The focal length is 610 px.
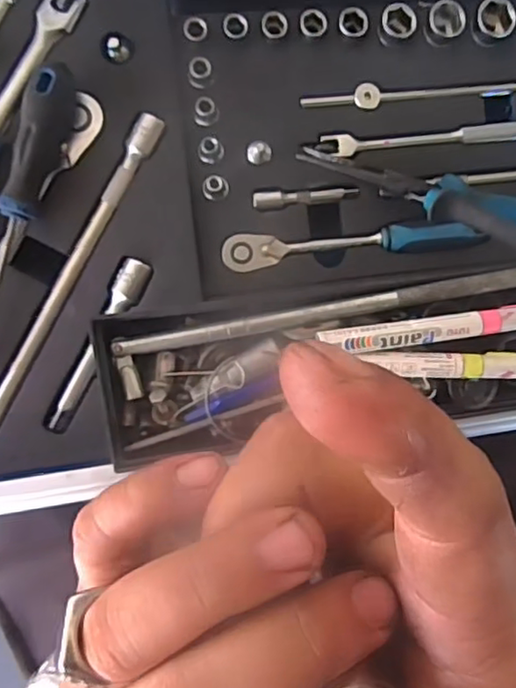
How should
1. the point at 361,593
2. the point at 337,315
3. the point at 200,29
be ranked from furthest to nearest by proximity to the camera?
the point at 200,29, the point at 337,315, the point at 361,593

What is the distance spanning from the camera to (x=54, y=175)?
1.374 ft

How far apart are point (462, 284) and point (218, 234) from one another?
0.165 m

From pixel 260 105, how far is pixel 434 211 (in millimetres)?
141

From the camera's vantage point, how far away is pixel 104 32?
0.423 metres

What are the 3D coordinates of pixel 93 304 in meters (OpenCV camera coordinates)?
(-0.106, -0.025, 0.419)

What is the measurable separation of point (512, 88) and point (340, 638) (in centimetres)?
42.7

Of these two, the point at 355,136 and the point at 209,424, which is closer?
the point at 209,424

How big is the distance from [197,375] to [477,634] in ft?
0.921

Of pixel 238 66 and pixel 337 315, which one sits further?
pixel 238 66

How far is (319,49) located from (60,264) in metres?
0.228

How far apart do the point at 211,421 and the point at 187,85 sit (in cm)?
22.7

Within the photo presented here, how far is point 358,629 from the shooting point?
12.8 centimetres

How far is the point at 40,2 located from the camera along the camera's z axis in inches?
16.51

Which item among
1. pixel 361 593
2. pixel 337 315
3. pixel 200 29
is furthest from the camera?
pixel 200 29

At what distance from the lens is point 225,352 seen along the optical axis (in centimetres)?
38.2

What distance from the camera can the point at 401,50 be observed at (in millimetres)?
424

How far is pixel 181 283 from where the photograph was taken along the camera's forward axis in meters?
0.416

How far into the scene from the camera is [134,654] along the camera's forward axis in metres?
0.127

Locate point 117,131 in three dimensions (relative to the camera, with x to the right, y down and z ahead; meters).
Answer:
(-0.090, -0.140, 0.421)

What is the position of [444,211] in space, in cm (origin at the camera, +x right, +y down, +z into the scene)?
(12.1, -8.5, 38.4)

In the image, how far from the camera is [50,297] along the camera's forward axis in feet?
1.373

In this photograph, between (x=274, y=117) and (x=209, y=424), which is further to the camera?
(x=274, y=117)
